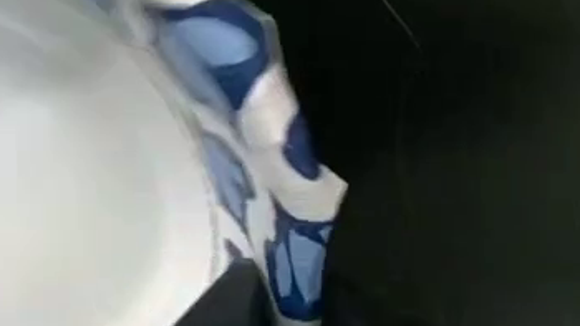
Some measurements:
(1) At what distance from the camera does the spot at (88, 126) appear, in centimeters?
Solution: 13.2
